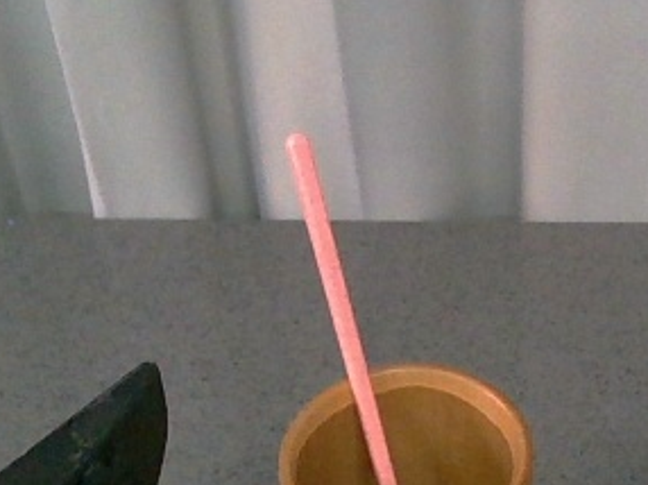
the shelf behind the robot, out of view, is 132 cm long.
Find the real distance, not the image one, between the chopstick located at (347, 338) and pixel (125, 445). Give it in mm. 228 millimeters.
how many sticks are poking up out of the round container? there's just one.
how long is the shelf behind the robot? 132 cm
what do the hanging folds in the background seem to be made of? some kind of fabric
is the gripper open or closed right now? i can't tell for sure, since only one dark finger-like piece shows at the lower left.
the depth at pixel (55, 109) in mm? 684 millimeters.
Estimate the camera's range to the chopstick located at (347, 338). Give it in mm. 318 millimeters.
